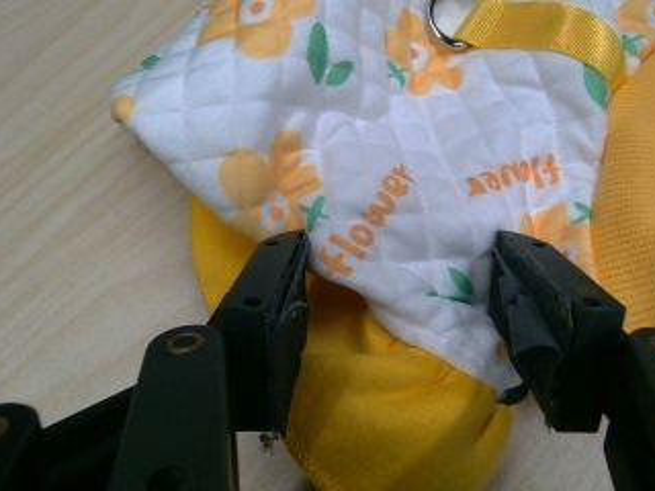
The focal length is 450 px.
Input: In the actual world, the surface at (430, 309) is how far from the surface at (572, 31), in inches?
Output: 3.1
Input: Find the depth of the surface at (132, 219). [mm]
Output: 133
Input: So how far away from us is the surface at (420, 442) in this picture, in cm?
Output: 7.9
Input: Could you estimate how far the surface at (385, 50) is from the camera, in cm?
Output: 11.7
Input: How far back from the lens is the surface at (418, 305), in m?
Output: 0.088
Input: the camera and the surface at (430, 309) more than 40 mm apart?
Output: yes
